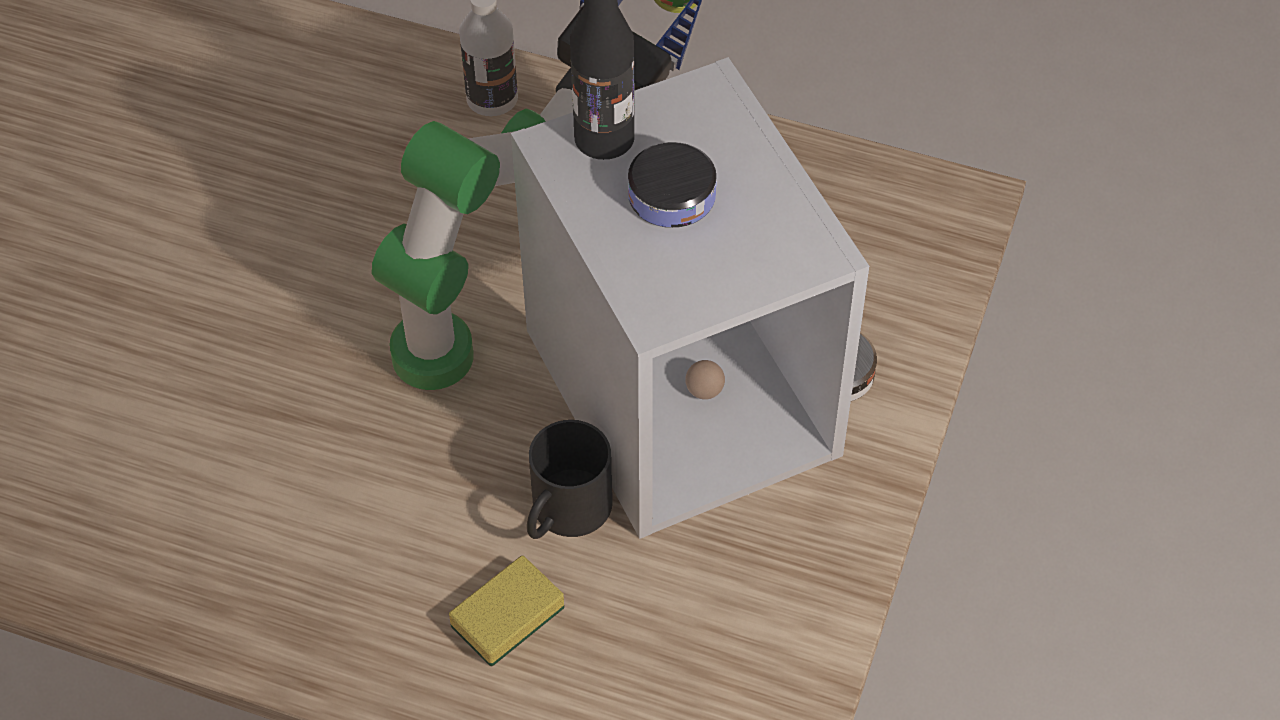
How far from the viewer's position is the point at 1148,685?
295.8 centimetres

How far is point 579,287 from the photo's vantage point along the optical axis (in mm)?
2043

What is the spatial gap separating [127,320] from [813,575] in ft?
2.710

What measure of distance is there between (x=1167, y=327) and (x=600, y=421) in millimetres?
1452

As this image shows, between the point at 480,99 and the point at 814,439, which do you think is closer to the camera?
the point at 814,439

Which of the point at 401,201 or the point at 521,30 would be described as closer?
the point at 401,201

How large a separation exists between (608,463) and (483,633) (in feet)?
0.698

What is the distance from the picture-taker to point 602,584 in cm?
216.3

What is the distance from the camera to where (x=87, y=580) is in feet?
7.113

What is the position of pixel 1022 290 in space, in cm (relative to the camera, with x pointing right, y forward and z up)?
(61.4, 336.3, 11.2)

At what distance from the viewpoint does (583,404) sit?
7.267ft

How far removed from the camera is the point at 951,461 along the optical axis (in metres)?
3.176

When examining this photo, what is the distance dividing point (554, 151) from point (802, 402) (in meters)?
0.415

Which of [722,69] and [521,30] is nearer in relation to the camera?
[722,69]

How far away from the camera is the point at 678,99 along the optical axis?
2.106 m

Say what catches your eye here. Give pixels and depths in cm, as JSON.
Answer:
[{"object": "mug", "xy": [569, 466], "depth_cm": 223.4}, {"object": "sponge", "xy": [506, 610], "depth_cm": 211.3}]

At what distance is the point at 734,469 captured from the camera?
222.6 cm

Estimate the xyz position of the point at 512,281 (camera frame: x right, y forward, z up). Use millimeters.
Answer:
(-146, 2391, 90)
